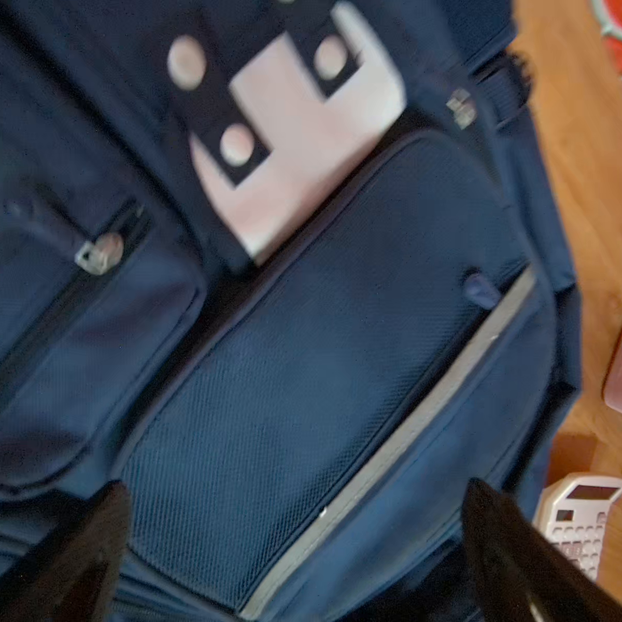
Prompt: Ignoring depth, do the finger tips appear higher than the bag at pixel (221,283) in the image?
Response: No

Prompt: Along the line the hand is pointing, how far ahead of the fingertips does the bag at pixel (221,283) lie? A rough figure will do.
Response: Approximately 9 centimeters

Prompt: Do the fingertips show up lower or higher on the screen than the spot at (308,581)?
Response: Higher

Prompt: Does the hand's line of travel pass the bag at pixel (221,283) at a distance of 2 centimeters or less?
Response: No

